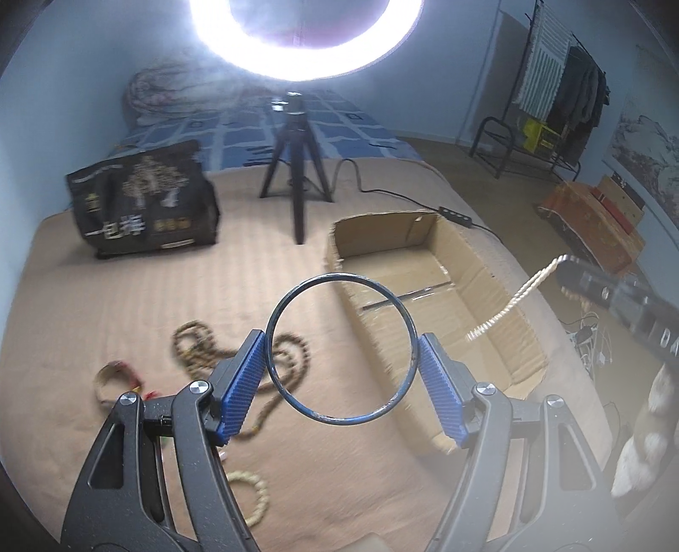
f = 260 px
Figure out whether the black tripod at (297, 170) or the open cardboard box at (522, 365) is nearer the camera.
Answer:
open cardboard box
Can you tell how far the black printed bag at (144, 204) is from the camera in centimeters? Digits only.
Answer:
26.8
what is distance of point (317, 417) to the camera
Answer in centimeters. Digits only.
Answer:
10.1
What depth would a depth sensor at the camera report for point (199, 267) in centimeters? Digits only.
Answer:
30.8
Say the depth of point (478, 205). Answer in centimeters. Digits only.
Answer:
120.2
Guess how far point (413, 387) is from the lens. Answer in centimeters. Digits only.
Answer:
23.7
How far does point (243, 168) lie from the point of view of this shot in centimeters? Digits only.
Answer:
48.8
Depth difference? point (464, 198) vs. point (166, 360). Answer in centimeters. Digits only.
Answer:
101.2
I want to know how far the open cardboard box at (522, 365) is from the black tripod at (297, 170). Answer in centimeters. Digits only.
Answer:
37.2
